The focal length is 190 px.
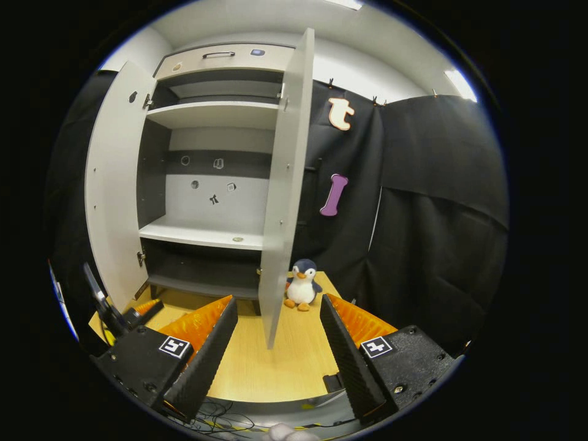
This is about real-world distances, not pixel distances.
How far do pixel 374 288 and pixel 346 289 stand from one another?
10.47 inches

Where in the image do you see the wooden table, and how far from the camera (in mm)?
(275, 368), 354 mm

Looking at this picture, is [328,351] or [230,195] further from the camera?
[230,195]

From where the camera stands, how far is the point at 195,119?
1.586ft

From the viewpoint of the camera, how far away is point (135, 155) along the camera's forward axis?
15.06 inches

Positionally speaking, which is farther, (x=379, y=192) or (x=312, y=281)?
(x=379, y=192)

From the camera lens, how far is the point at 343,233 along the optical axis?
120.6 cm

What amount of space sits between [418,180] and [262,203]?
90.0 centimetres

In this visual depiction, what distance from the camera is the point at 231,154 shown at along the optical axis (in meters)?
0.692

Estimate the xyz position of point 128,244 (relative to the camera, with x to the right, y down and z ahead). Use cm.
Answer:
(-53.3, 7.2, 40.8)

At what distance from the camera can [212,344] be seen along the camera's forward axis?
7.2 centimetres

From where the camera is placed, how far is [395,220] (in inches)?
40.95

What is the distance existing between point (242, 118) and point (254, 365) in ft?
2.914

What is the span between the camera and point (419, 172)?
849 millimetres

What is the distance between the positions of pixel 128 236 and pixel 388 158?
145.4 centimetres

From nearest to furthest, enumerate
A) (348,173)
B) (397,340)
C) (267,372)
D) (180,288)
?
(397,340) < (267,372) < (180,288) < (348,173)

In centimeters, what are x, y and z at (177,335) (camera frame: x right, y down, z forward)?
(-6.6, 7.5, 6.9)

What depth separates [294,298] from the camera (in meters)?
0.671

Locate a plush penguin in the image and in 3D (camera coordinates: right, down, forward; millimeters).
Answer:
(301, 284), at (33, 273, 667)
